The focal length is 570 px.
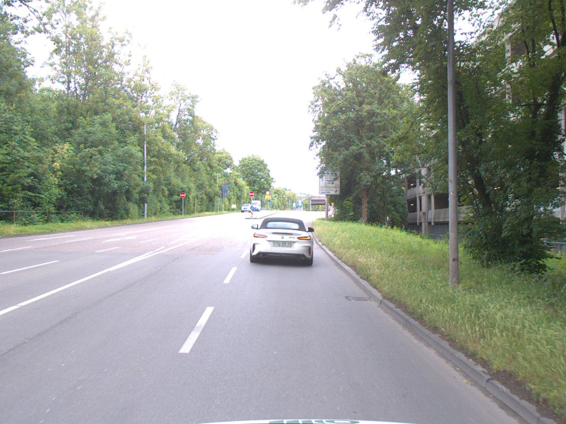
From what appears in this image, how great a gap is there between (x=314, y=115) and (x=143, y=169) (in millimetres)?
16834

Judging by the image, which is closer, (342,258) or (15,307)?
(15,307)

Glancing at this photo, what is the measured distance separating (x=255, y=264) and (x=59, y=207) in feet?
83.6

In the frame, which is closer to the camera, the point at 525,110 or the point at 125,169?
the point at 525,110

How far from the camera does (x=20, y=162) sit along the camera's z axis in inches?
1223

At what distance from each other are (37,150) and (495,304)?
32.1 m

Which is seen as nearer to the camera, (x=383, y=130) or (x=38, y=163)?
(x=38, y=163)

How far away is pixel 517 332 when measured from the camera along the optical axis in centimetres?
570

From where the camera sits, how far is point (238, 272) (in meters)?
14.2

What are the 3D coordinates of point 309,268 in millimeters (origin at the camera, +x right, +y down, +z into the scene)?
(749, 1495, 15894)

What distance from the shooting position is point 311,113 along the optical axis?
55.0 meters

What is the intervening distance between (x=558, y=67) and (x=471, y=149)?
2.93 metres

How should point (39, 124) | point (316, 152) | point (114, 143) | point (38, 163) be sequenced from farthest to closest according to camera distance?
1. point (316, 152)
2. point (114, 143)
3. point (39, 124)
4. point (38, 163)

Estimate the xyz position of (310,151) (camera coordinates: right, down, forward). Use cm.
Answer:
(230, -478, 4733)

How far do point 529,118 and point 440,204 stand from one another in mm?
46069

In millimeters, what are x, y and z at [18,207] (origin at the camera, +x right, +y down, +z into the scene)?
(-14041, -204, 30358)

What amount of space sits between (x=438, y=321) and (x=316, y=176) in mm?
39820

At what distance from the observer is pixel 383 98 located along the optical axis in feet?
145

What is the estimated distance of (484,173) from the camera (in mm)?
15062

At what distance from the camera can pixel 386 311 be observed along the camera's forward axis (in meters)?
9.43

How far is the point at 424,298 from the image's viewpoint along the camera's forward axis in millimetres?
8536

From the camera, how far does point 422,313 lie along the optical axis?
805cm

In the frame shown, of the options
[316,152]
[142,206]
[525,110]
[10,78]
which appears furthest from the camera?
[142,206]
